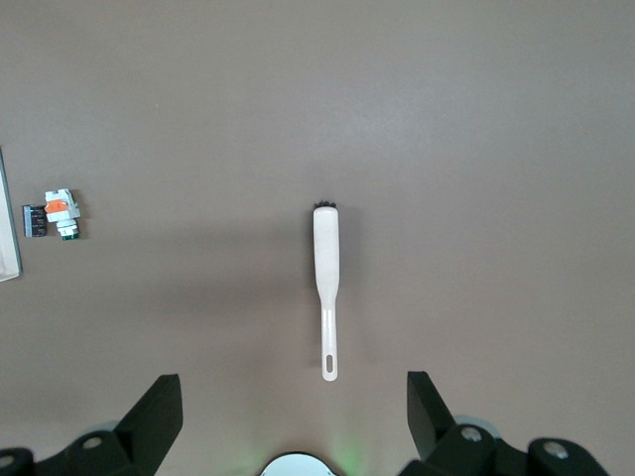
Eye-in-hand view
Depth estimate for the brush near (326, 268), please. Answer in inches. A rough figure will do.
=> About 24in.
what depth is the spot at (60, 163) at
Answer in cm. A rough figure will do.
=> About 64cm.
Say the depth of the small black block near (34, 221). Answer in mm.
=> About 640mm.
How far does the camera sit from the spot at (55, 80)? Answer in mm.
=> About 611mm.
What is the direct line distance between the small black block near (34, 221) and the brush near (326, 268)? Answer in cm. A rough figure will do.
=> About 50cm.
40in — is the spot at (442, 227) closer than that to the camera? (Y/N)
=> Y.
